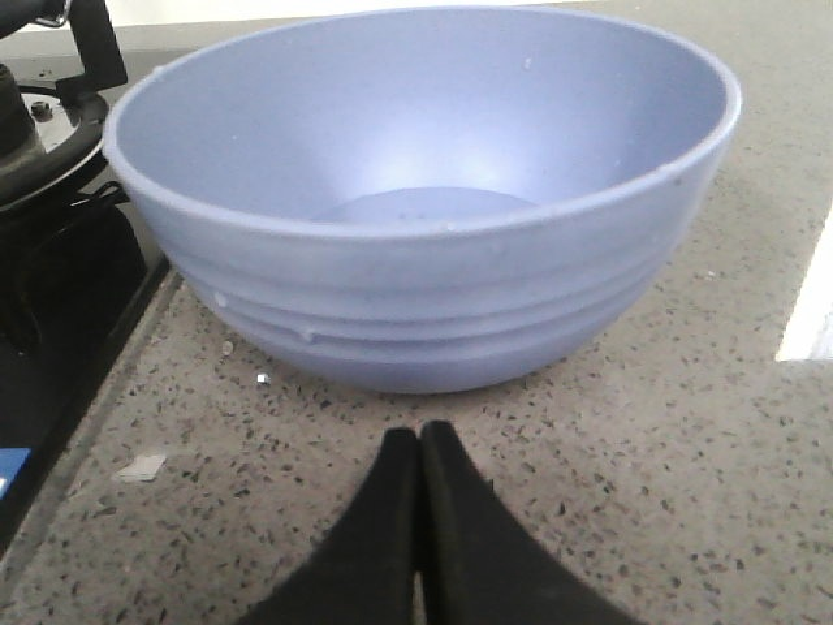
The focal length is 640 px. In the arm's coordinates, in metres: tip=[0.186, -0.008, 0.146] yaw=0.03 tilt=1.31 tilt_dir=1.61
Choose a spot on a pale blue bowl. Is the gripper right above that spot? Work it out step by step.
Pale blue bowl: pixel (430, 197)
Going straight down, the gripper lands at: (435, 567)
Gap right in the picture ≈ 0.004 m
Gap up in the picture ≈ 0.139 m
Picture right, in the arm's axes = (cos(yaw), sin(yaw)) = (cos(0.03), sin(0.03)) = (1.000, 0.030)
Picture up, in the arm's axes = (-sin(yaw), cos(yaw)) = (-0.030, 1.000)
Move = gap right × picture right + gap up × picture up = 0.004 × (1.000, 0.030) + 0.139 × (-0.030, 1.000) = (0.000, 0.139) m
Goal = tip + move = (0.186, -0.008) + (0.000, 0.139) = (0.186, 0.131) m
Length of the move = √(0.000² + 0.139²) = 0.139 m
Lined up (within 0.02 m)? 0.139 ≥ 0.02, so no
